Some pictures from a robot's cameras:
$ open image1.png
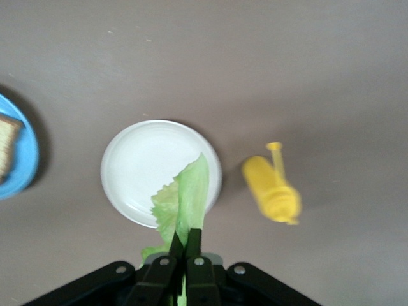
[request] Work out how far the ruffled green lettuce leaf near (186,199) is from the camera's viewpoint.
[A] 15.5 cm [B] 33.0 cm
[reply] A
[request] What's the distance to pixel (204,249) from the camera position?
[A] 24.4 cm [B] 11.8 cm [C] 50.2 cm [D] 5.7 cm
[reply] C
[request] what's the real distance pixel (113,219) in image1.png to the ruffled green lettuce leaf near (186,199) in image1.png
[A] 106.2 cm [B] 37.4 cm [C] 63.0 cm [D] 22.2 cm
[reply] B
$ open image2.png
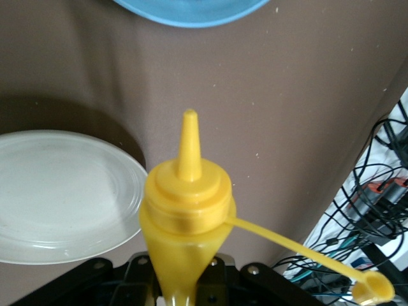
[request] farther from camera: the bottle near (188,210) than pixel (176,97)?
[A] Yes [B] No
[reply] B
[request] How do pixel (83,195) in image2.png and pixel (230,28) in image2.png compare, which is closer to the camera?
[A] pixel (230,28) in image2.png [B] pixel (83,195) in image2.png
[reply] A
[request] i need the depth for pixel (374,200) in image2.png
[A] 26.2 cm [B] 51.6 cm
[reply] B
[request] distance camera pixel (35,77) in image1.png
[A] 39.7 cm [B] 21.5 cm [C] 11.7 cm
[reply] A
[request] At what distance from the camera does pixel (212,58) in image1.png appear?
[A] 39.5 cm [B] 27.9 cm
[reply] A
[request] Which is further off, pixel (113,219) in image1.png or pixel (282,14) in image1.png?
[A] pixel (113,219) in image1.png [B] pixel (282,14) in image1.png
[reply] A
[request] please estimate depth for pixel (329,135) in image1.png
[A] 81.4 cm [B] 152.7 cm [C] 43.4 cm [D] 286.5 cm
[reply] C
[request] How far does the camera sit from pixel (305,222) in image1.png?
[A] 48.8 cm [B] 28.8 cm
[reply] A
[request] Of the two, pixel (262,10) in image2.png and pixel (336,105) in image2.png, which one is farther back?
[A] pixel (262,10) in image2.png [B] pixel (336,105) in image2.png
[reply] B
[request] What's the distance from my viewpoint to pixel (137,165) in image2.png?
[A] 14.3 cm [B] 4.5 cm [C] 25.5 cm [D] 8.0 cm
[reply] C
